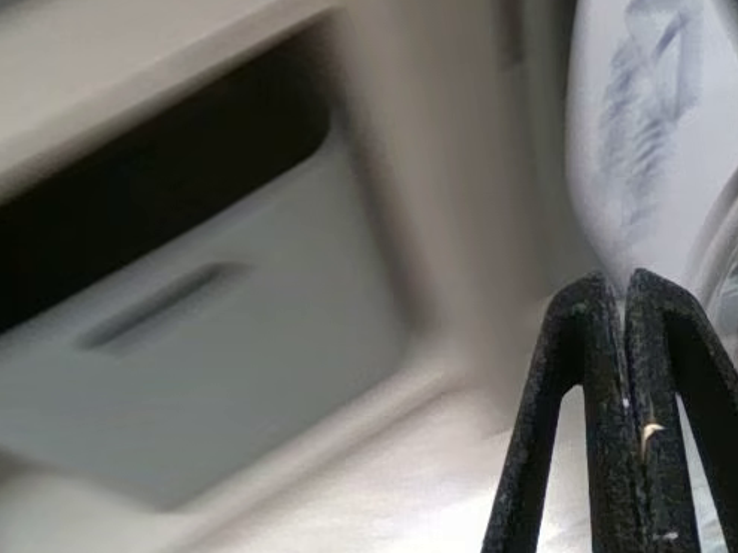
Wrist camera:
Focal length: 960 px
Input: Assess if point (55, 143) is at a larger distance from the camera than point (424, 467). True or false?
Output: False.
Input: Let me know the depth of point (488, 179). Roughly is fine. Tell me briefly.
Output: 439 millimetres from the camera.
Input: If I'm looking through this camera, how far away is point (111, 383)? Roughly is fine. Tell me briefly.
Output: It's 548 millimetres away.
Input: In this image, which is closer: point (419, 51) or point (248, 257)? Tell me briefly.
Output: I'd say point (419, 51).
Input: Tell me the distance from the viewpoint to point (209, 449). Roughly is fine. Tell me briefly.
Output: 677 millimetres or so.
